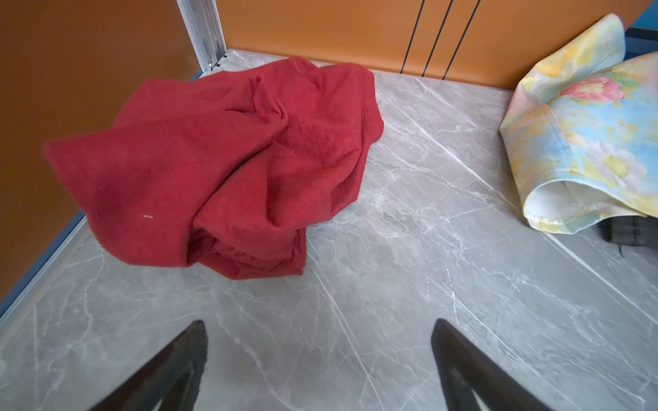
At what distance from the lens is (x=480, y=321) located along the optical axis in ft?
0.59

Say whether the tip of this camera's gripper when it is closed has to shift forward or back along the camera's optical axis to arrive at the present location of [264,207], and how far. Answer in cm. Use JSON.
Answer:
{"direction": "forward", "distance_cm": 3.5}

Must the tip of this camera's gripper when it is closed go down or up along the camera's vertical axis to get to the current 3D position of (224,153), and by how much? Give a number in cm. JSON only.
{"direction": "up", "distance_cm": 7.9}

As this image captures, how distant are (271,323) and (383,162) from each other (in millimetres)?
193

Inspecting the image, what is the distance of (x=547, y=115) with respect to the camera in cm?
23.9

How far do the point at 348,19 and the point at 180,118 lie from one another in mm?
336

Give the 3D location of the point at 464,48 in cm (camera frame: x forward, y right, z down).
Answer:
(36.5, 22.7, -22.8)

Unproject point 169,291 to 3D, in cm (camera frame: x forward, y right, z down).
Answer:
(18.3, -12.1, 6.6)

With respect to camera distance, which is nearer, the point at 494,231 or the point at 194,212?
the point at 194,212

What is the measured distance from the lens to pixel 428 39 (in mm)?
364

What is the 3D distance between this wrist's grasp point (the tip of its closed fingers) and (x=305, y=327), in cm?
8.8

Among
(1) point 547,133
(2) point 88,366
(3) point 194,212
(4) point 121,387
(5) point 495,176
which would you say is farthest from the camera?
(5) point 495,176

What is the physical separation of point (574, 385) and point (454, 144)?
0.23 m

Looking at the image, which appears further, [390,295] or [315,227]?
[315,227]

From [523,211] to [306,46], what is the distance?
0.39 m

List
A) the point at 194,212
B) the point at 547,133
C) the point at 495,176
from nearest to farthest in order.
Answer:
the point at 194,212, the point at 547,133, the point at 495,176

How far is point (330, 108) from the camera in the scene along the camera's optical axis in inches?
11.09

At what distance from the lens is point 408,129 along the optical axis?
300mm

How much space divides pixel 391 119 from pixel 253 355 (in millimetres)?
290

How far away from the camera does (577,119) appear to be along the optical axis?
0.22m

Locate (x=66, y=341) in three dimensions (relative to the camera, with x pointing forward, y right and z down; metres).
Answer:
(0.162, -0.179, 0.092)

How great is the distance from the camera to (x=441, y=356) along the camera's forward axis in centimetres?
8.9

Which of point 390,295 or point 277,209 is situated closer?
point 277,209

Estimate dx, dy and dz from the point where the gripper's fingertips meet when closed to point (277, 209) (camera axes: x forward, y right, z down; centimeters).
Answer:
(4.6, -2.6, -4.7)

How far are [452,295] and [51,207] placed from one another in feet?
1.23

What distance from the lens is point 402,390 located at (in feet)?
0.51

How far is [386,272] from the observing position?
0.20 meters
